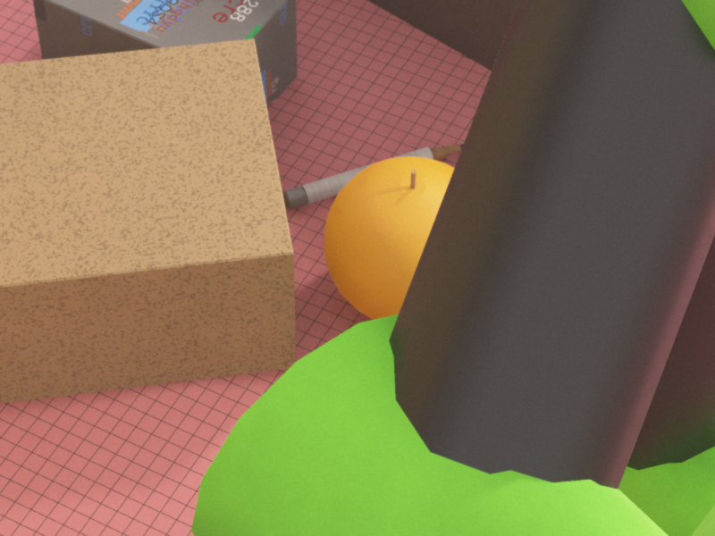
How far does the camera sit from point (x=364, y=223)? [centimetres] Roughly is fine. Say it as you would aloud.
eighty centimetres
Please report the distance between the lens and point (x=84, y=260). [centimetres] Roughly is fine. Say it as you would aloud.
seventy-six centimetres
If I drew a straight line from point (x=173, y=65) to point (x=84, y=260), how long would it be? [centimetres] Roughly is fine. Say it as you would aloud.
thirteen centimetres
